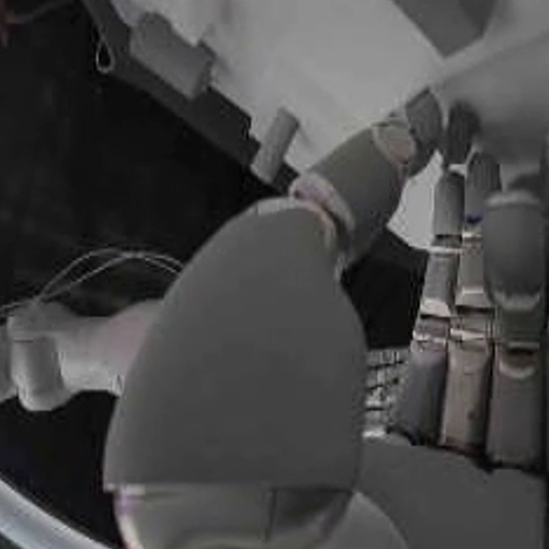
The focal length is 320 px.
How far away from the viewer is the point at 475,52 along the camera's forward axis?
0.07 m

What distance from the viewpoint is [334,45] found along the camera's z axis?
118 millimetres

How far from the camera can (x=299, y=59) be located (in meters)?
0.15

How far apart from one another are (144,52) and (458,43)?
21.6 cm

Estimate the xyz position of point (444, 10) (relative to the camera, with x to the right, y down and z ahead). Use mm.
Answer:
(30, -41, 46)

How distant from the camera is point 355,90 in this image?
13.5 centimetres

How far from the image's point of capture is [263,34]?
5.79 inches

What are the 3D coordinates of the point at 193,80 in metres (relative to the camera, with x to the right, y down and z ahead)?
(-0.062, -0.105, 0.208)

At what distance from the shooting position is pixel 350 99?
0.15 metres

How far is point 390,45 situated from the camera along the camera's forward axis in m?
0.09

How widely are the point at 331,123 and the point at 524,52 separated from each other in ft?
0.38

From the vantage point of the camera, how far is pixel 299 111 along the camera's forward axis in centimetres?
17.4

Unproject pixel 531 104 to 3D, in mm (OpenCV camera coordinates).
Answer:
(77, -44, 70)

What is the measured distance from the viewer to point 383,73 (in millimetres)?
111
